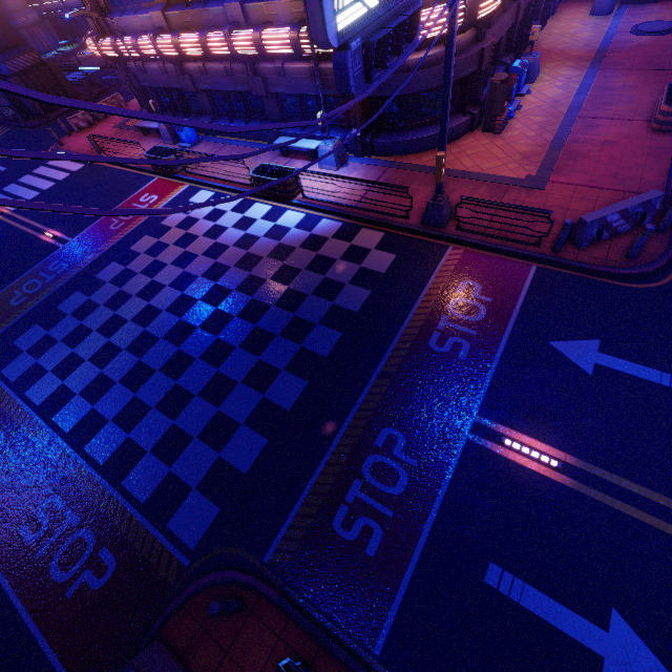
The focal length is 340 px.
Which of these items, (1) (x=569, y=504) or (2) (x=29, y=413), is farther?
(2) (x=29, y=413)

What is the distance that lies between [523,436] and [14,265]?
21.4 m

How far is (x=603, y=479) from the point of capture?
6.79 m

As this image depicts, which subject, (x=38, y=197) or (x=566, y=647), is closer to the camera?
(x=566, y=647)

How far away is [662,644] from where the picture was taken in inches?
212

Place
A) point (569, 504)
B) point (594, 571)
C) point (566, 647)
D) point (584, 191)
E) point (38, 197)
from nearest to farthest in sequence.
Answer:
point (566, 647) → point (594, 571) → point (569, 504) → point (584, 191) → point (38, 197)

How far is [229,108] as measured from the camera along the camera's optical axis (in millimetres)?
18281

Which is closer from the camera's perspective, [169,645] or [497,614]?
[497,614]

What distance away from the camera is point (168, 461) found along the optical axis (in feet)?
28.2

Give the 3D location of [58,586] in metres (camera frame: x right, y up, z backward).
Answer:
(-6.08, -5.48, -7.36)

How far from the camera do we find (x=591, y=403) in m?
7.68

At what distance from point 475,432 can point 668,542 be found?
359 cm

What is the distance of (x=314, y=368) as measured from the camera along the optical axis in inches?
374

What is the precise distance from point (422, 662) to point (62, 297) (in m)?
16.2

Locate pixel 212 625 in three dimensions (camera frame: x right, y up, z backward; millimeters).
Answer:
(-2328, -5458, -6340)

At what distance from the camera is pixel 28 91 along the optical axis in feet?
4.45

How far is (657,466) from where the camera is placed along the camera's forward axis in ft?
22.2

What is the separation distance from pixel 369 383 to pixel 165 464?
5615mm

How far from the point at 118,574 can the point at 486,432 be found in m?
8.72

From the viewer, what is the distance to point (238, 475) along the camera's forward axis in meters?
8.09

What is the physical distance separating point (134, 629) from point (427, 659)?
18.5 ft

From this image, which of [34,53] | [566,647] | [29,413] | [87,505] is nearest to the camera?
[566,647]

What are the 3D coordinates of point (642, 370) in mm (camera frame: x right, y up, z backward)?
(7213, -804, -7918)
